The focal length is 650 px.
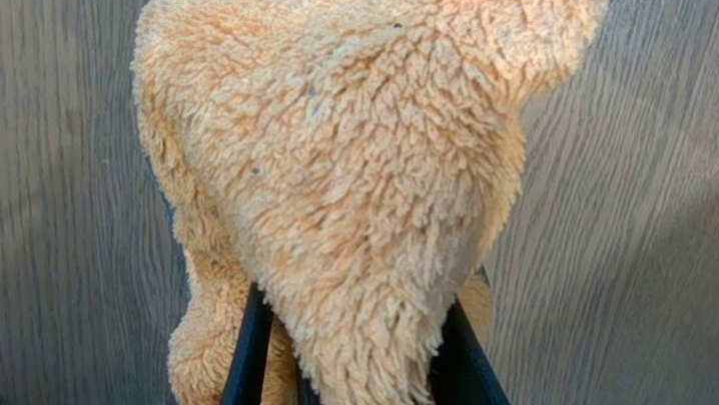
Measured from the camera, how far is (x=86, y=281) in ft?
1.392

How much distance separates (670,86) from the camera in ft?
1.322

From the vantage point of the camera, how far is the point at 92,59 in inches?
14.39

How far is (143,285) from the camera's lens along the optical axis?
0.430 meters

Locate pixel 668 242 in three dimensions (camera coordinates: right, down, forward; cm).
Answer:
(19.8, 2.7, 44.0)

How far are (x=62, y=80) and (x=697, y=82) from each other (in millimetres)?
370

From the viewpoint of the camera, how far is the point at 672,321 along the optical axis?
0.463 metres

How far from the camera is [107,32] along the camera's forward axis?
1.183ft

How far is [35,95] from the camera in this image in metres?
0.372

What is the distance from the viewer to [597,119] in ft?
1.342

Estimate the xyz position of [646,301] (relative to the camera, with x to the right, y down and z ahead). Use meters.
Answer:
(0.193, 0.068, 0.456)

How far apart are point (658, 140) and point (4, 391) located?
48.3cm

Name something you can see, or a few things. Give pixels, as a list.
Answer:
- cloth (348, 152)

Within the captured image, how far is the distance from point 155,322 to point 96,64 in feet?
0.595

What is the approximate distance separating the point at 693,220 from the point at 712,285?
0.172ft
